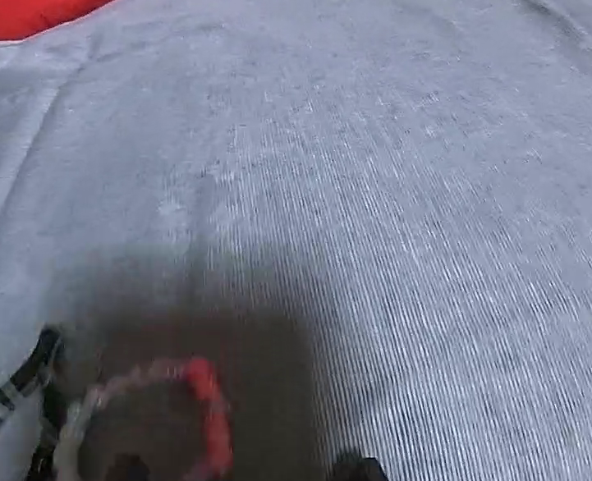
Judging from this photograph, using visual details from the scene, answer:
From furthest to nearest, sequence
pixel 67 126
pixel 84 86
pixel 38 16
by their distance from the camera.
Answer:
pixel 38 16 → pixel 84 86 → pixel 67 126

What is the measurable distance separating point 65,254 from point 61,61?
21.0cm

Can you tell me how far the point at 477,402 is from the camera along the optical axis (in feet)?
0.413

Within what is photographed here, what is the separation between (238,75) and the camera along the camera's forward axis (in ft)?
0.827

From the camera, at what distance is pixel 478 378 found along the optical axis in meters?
0.130

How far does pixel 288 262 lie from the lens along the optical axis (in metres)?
0.165

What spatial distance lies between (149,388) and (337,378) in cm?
5.6

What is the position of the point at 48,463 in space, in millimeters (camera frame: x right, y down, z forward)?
(-73, 64, 126)

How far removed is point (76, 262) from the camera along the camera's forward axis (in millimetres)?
184

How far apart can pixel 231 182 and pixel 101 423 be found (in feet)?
0.337

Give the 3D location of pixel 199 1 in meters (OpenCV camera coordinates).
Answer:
(-0.066, -0.183, 0.345)

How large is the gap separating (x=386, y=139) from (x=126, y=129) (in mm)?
126

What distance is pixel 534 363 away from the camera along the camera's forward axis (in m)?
0.131

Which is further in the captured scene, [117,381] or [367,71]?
[367,71]

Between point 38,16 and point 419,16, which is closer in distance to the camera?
point 419,16

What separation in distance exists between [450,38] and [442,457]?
214 millimetres

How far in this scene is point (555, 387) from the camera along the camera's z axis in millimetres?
125

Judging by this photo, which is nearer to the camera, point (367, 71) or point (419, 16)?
point (367, 71)

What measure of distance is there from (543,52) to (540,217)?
0.119m

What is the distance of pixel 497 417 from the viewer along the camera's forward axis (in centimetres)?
12.3

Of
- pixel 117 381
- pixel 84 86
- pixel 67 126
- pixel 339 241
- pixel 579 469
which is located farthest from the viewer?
pixel 84 86

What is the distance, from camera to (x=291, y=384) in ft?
0.449

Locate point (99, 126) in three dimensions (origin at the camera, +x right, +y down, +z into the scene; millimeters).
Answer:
(-100, -63, 247)
